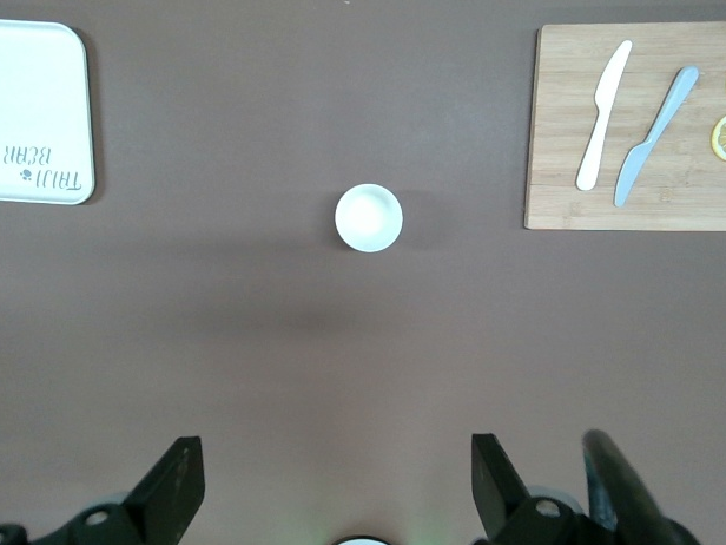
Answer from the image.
**Point to the cream bear tray. If something is missing from the image, reply not visible.**
(x=35, y=107)

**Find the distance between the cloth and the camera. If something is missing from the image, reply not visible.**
not visible

